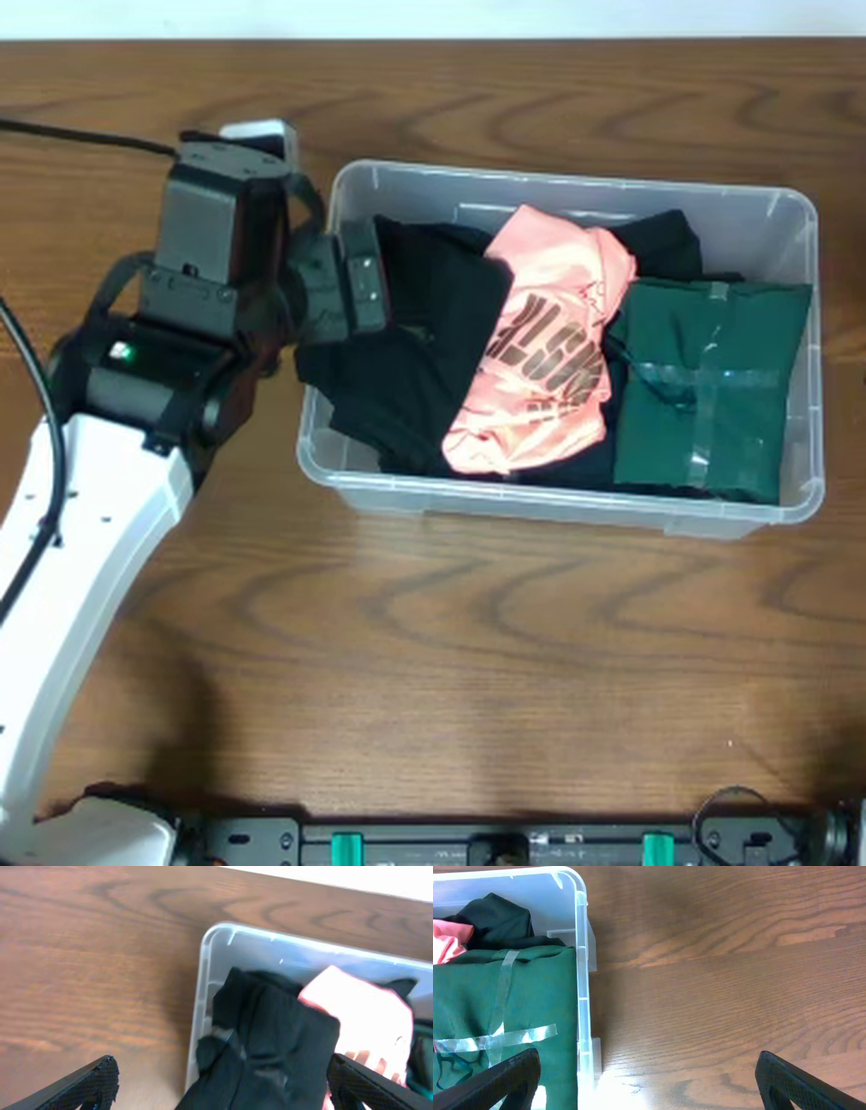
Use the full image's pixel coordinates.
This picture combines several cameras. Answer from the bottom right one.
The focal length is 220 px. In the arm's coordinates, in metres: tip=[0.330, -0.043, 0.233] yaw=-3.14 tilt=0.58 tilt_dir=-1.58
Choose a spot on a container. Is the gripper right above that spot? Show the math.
Container: pixel (582, 967)
Where the gripper would land: (646, 1033)
Offset right in the image ~ -0.063 m
Offset up in the image ~ 0.070 m
Image right, in the arm's axes = (cos(yaw), sin(yaw)) = (cos(-3.14), sin(-3.14)) = (-1.000, -0.002)
Image up, in the arm's axes = (-sin(yaw), cos(yaw)) = (0.002, -1.000)
Move = offset right * image right + offset up * image up = -0.063 * (-1.000, -0.002) + 0.070 * (0.002, -1.000) = (0.063, -0.070) m
Target = tip + move = (0.330, -0.043) + (0.063, -0.070) = (0.393, -0.113) m
Distance to move = sqrt(0.063**2 + (-0.070)**2) = 0.094 m
Lined up (within 0.02 m)? 0.094 >= 0.02, so no
